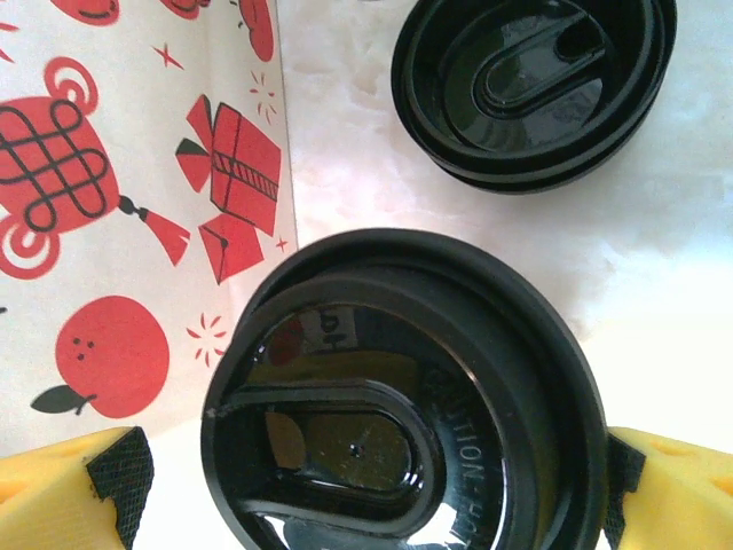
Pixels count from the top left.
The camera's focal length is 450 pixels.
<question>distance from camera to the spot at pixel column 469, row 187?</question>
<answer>195 mm</answer>
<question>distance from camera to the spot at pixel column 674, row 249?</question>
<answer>164 mm</answer>
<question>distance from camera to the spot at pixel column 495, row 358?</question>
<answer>77 mm</answer>
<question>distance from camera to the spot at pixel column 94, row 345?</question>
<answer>133 mm</answer>
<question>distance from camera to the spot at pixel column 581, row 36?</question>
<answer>155 mm</answer>
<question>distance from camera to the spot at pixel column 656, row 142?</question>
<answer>165 mm</answer>
